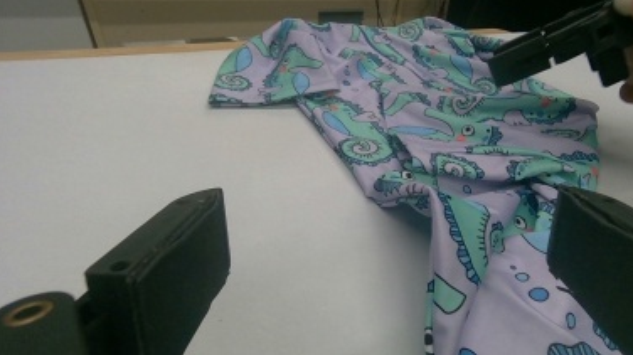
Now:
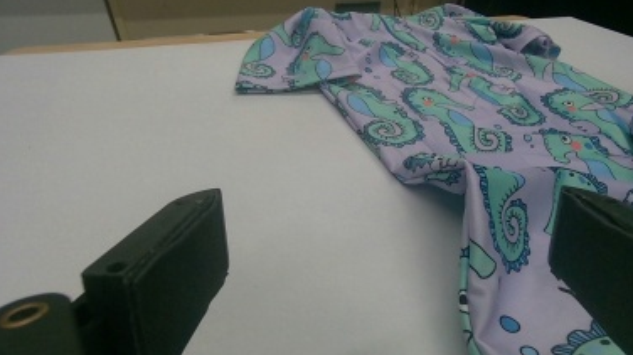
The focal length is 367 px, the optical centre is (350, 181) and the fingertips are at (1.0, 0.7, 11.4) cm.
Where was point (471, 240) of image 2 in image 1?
[435, 274]
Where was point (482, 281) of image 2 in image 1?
[447, 317]
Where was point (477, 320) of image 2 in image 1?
out of view
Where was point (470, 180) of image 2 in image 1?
[435, 209]
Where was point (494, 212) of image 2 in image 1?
[462, 240]
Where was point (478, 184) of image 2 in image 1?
[443, 213]
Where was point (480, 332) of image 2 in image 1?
out of view
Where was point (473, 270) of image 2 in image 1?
[438, 306]
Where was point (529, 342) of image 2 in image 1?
out of view
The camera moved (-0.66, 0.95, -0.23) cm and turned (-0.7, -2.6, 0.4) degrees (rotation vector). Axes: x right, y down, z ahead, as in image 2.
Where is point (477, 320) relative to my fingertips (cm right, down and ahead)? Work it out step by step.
Match in image 1: out of view, so can't triangulate
Depth by eye ≈ 13.5 cm
Right of the camera = (x - centre x) * depth / focal length = (477 - 350) * 13.5 / 367 = 4.7 cm
Down from the camera = (y - centre y) * depth / focal length = (320 - 181) * 13.5 / 367 = 5.1 cm
From the fingertips = (right, down, depth) - fingertips = (4.7, 5.1, 13.5) - (1.0, 0.7, 11.4) = (3.7, 4.4, 2.1) cm
Is that point where the fingertips would close? no
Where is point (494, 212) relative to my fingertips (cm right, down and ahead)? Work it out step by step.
Match in image 1: (462, 240)
Lens distortion: small
Corrected for the turn = (462, 240) rotated by (0.7, 2.6, -0.4) degrees = (481, 235)
Shift in y = 235 - 212 = 23 px
Pixels from centre = 235 - 181 = 54 px
Depth = (focal length * move down - pixels from centre * move ahead) / shift = (367 * 0.95 - 54 * (-0.23)) / 23 = (348.65 - (-12.42)) / 23 = 361.07 / 23 = 15.7 cm
Right of the camera = (x - centre x) * depth / focal length = (494 - 350) * 15.7 / 367 = 6.2 cm
Down from the camera = (y - centre y) * depth / focal length = (212 - 181) * 15.7 / 367 = 1.3 cm
From the fingertips = (right, down, depth) - fingertips = (6.2, 1.3, 15.7) - (1.0, 0.7, 11.4) = (5.2, 0.6, 4.3) cm
Is that point where the fingertips would close? no
